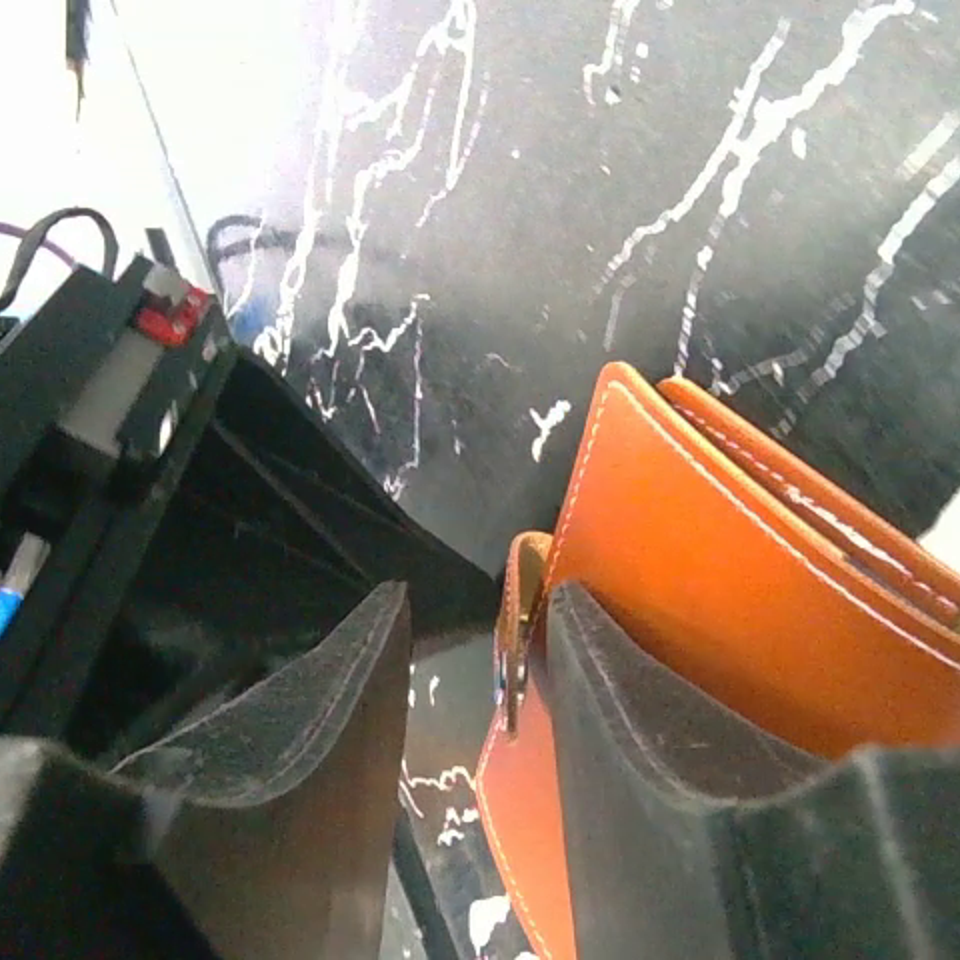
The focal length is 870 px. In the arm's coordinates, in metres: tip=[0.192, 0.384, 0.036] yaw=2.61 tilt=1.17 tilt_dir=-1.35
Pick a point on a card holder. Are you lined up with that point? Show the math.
Card holder: pixel (755, 579)
Going straight down, the gripper lands at: (478, 599)
Gap right in the image ≈ 0.051 m
Gap up in the image ≈ 0.014 m
Image right, in the arm's axes = (cos(yaw), sin(yaw)) = (cos(2.61), sin(2.61)) = (-0.862, 0.507)
Image up, in the arm's axes = (-sin(yaw), cos(yaw)) = (-0.507, -0.862)
Move = gap right × image right + gap up × image up = 0.051 × (-0.862, 0.507) + 0.014 × (-0.507, -0.862) = (-0.051, 0.014) m
Goal = tip + move = (0.192, 0.384) + (-0.051, 0.014) = (0.141, 0.398) m
Length of the move = √((-0.051)² + 0.014²) = 0.053 m
Lined up (within 0.02 m)? 0.053 ≥ 0.02, so no
